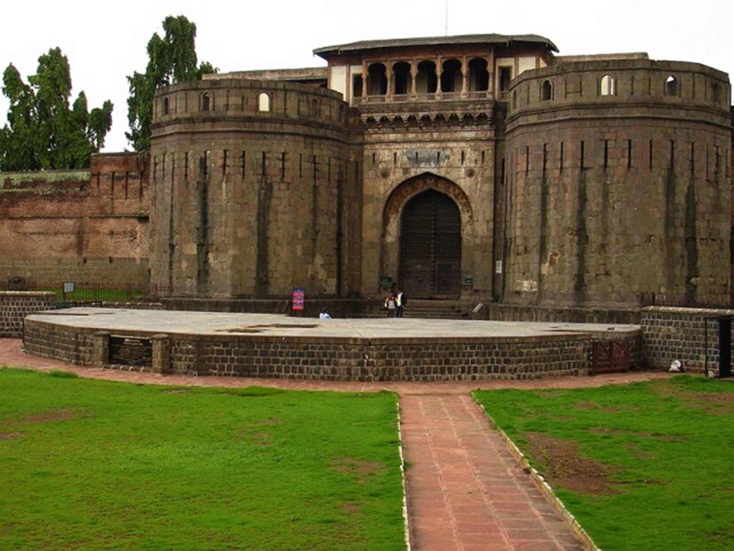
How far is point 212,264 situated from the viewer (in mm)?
28551

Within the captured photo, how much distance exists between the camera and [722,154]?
2660cm

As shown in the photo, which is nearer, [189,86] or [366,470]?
[366,470]

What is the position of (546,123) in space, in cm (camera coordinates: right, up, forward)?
(503, 426, 2660)

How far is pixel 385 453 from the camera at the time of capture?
1020 centimetres

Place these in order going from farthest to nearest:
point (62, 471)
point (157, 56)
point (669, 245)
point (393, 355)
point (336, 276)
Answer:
point (157, 56) > point (336, 276) > point (669, 245) > point (393, 355) > point (62, 471)

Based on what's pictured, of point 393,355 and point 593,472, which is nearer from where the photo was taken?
point 593,472

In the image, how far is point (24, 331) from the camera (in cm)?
2155

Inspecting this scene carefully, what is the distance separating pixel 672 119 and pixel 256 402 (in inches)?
649

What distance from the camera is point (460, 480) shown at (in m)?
9.43

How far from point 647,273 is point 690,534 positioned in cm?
1879

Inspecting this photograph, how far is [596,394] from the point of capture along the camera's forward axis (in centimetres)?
1569

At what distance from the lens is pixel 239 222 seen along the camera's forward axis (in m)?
28.4

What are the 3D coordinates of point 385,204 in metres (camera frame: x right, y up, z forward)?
(0.59, 2.33, 31.12)

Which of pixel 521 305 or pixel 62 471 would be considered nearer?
pixel 62 471

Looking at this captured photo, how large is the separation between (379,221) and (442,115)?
396 centimetres

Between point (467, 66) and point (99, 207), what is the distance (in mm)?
14730

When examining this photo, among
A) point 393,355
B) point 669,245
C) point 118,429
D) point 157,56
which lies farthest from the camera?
point 157,56

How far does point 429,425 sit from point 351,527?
525cm

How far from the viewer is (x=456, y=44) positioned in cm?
3098

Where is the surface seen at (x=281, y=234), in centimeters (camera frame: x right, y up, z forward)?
(-260, 125, 2879)

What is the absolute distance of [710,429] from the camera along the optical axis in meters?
12.1

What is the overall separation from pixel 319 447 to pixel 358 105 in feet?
71.6
